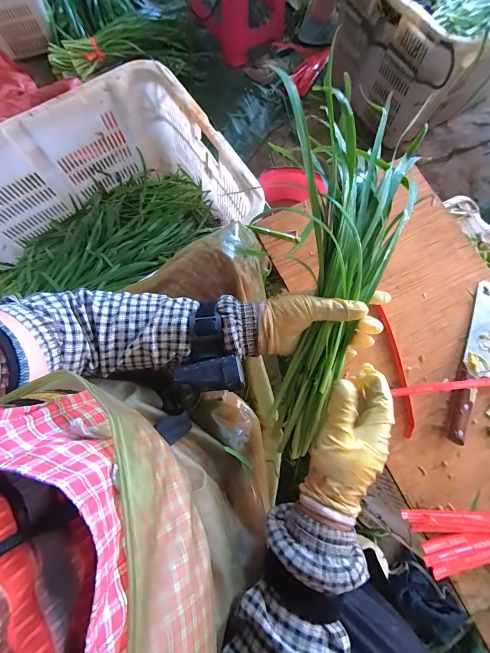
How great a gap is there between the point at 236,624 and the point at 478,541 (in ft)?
1.213

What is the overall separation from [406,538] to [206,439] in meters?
0.501

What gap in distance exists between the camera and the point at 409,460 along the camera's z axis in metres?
0.448

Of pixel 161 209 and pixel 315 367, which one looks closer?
pixel 315 367

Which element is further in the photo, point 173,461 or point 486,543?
point 486,543

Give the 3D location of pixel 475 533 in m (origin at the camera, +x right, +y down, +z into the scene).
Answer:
(0.329, 0.296, 0.418)

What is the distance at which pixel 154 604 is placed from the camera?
0.173 m

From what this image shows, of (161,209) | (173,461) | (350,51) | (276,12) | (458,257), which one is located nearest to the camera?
(173,461)

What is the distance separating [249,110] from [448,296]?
977 millimetres

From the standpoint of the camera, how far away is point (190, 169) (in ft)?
2.603

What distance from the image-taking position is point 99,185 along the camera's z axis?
2.619 feet

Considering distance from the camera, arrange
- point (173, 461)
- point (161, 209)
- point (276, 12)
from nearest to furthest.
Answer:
1. point (173, 461)
2. point (161, 209)
3. point (276, 12)

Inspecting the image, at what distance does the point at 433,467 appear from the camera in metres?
0.448

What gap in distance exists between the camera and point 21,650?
0.127 metres

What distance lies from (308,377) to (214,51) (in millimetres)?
1417

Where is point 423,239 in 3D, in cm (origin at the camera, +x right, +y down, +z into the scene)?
(32.4, -15.8, 53.0)

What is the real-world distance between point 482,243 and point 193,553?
0.661 metres

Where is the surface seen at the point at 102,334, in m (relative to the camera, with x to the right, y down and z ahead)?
(-0.151, 0.008, 0.310)

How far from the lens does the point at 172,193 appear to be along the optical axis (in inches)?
31.92

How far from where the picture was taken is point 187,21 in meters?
1.099

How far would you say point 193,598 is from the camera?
0.192 m

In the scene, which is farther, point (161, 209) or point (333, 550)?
point (161, 209)

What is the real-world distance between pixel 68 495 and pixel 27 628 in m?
0.062
